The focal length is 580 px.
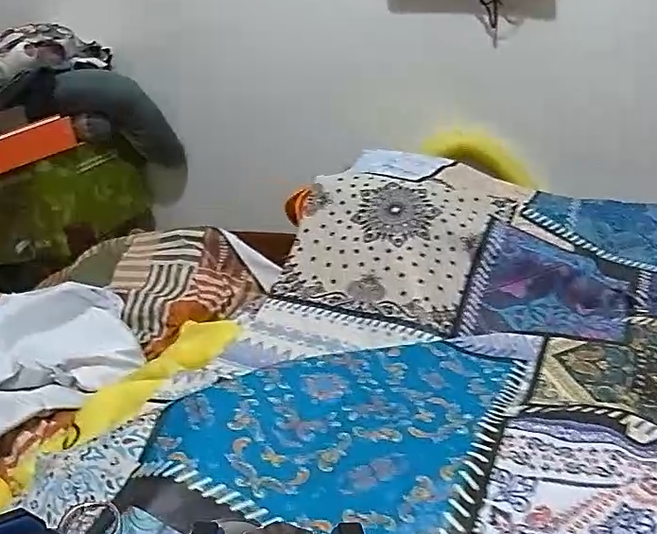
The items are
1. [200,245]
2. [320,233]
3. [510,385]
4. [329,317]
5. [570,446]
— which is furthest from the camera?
[200,245]

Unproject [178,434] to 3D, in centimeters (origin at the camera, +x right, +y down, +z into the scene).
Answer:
(-10.1, 11.1, 37.1)

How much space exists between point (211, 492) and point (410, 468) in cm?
12.3

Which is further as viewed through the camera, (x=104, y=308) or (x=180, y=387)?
(x=104, y=308)

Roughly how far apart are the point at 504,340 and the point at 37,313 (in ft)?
2.507

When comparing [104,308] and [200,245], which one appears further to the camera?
[200,245]

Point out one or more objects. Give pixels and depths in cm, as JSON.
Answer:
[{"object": "patchwork bedspread", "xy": [616, 511], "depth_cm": 26.6}]

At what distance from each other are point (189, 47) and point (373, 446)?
5.150ft

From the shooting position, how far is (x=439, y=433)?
1.213ft

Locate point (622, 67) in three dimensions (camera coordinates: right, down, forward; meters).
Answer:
(0.716, -0.522, 1.250)

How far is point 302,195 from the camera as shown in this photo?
79.4 centimetres

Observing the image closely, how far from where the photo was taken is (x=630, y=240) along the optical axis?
73.6 centimetres

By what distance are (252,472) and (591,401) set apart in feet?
0.893

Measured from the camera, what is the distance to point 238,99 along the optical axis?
1675 mm

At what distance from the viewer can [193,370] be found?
0.578 m

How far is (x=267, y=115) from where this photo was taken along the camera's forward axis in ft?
5.457

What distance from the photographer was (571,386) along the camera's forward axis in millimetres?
443

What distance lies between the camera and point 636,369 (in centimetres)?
44.6
